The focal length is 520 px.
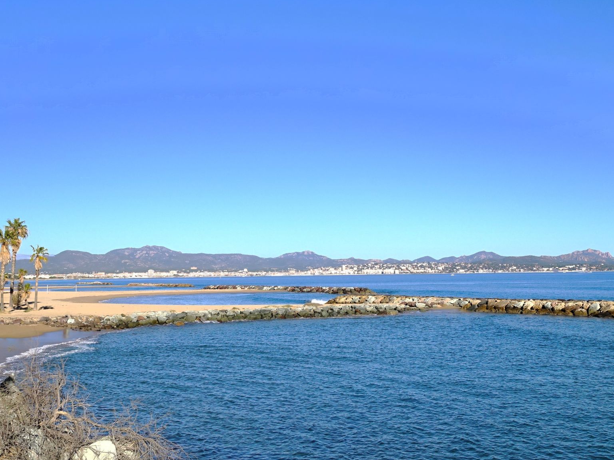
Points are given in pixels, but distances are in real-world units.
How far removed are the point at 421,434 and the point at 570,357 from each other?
21.2m

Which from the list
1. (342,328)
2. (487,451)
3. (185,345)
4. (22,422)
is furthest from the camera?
(342,328)

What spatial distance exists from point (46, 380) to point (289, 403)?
38.6ft

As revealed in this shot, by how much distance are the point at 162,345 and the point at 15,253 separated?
28365mm

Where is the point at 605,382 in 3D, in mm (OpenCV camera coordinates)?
(14644, 7527, 26917)

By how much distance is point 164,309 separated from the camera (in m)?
72.4

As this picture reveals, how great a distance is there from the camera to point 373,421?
19.3 m

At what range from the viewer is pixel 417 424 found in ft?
62.6

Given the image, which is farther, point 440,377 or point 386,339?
point 386,339

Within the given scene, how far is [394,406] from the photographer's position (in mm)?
21567

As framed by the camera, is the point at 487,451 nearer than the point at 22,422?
No

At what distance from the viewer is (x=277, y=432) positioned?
17921mm

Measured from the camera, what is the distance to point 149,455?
11903 mm

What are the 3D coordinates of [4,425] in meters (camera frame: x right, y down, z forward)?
(-5.98, 3.88, 9.91)

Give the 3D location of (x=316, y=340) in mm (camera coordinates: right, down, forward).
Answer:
(682, 9199, 43393)

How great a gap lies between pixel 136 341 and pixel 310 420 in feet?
85.7

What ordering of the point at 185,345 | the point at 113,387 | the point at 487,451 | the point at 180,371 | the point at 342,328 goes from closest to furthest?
the point at 487,451
the point at 113,387
the point at 180,371
the point at 185,345
the point at 342,328

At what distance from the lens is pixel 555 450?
54.7 ft

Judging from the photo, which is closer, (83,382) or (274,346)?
(83,382)

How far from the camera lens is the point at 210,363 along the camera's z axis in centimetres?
3095

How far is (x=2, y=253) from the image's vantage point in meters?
55.2

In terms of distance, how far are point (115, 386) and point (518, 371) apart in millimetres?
21345

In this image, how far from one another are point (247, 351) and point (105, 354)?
377 inches
